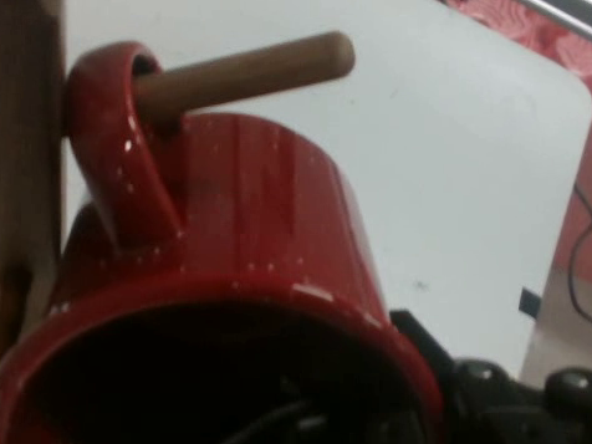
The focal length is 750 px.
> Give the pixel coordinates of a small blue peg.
I can't answer that: there isn't a small blue peg in the photo.
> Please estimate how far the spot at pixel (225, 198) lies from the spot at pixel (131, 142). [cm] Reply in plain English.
About 2.7 cm, straight-line.
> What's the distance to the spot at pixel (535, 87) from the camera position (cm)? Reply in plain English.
58.9 cm from the camera.
